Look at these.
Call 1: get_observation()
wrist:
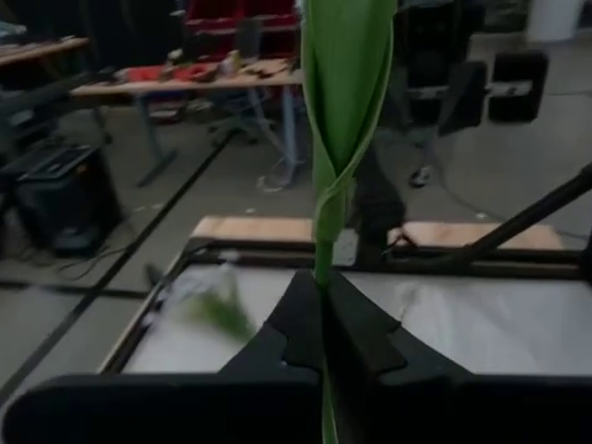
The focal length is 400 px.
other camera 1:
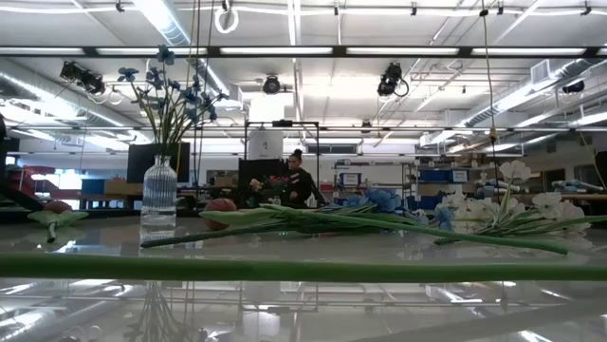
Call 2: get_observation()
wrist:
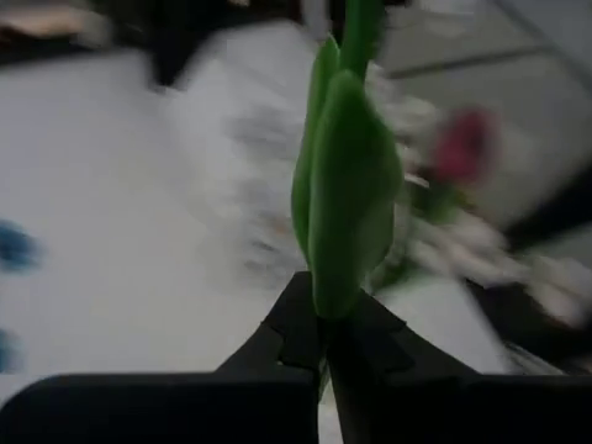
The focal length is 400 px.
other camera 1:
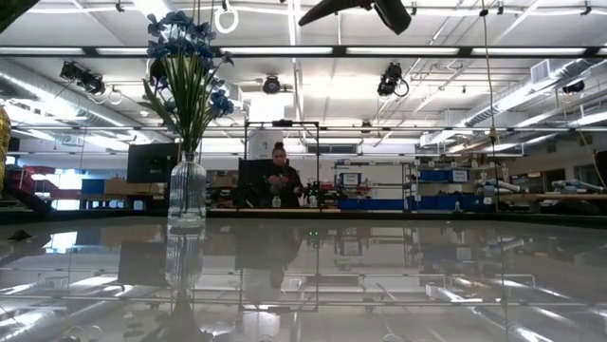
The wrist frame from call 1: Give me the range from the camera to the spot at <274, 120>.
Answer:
I'd estimate 3.5 metres.
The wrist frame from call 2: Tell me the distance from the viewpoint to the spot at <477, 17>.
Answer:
It's about 2.4 metres away.
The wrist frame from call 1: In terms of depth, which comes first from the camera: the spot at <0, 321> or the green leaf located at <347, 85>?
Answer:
Going with the green leaf located at <347, 85>.
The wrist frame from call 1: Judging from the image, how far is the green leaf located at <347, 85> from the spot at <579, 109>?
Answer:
4.5 metres
